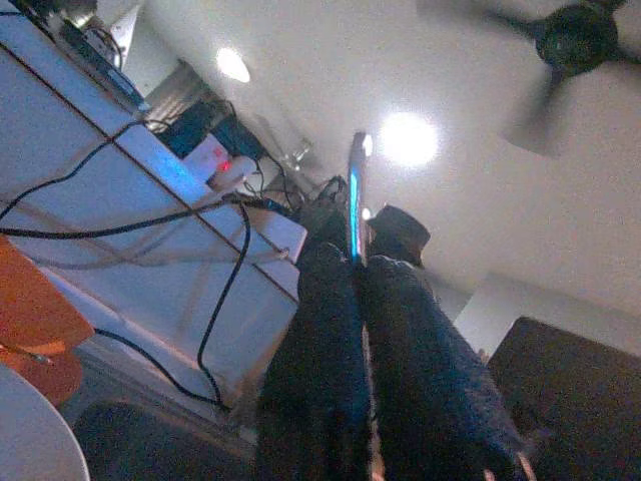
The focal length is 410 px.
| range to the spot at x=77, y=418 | 0.367 metres |
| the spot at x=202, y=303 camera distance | 0.589 metres |
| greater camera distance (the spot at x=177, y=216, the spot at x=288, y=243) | the spot at x=288, y=243 |
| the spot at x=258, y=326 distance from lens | 0.636 metres |
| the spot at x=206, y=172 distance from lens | 0.592 metres |
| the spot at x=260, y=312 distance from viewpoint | 0.632 metres |
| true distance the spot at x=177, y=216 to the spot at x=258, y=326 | 0.234 metres |
